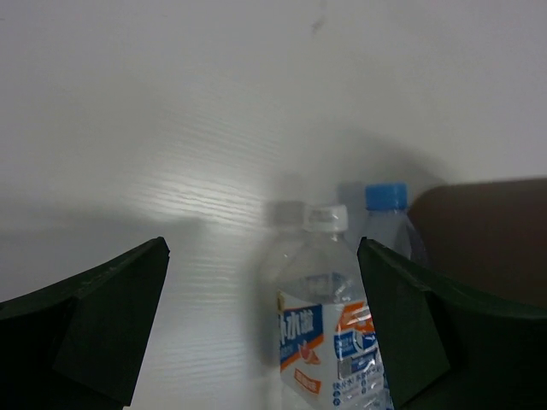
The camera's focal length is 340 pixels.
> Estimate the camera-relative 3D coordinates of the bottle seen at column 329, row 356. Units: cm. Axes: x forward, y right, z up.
20.6, 3.3, -9.4
